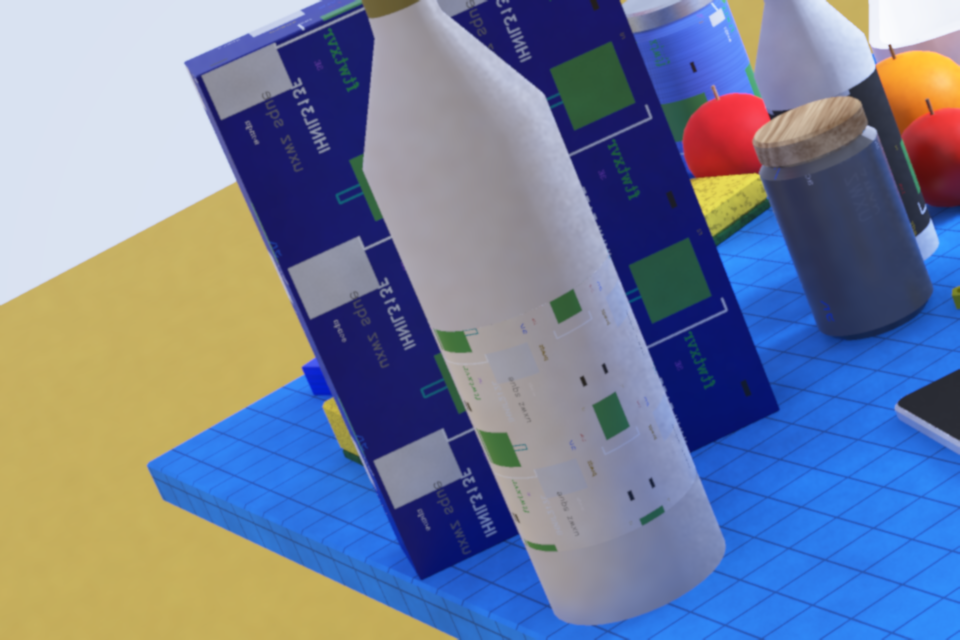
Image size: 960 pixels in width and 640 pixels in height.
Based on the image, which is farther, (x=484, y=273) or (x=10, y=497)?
(x=10, y=497)

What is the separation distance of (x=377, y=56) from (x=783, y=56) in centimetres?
36.4

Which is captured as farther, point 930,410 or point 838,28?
point 838,28

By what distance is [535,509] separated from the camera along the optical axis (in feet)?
3.817

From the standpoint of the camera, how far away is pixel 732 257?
158.9 cm

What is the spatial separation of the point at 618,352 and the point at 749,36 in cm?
440.2

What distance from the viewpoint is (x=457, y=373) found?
1156 mm

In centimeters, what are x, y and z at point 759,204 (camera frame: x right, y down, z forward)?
(18.0, -7.5, 164.6)

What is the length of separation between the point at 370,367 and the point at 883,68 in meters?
0.463

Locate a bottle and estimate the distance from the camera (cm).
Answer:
[532, 321], 112.4 cm

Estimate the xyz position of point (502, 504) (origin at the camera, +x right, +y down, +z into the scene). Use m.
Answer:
(0.012, 0.094, 1.306)

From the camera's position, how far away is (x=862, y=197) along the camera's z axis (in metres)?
1.345

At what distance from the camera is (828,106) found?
1.368m

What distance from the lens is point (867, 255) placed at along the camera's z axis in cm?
135.2

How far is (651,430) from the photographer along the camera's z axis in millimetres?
1157

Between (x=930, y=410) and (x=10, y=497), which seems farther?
(x=10, y=497)

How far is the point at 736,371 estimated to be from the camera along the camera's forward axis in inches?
51.88

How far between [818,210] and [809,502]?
20.0cm
